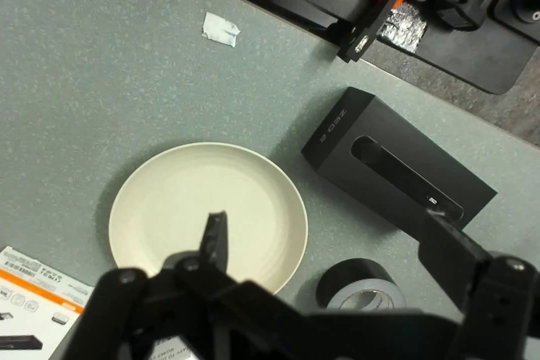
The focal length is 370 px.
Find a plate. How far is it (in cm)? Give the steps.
Position in the image: (180, 200)
Endpoints: (114, 199), (308, 226)
Size in pixels = sqrt((308 - 114)^2 + (226 - 199)^2) = 196 px
Real size: about 24.4 cm
Distance from the camera = focal length * real size / size in pixels = 370 * 24.4 / 196 = 46.1 cm
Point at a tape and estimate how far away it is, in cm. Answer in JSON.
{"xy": [350, 277], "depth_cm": 50.4}
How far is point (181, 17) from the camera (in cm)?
40.6
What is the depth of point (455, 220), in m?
0.435
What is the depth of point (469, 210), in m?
0.432
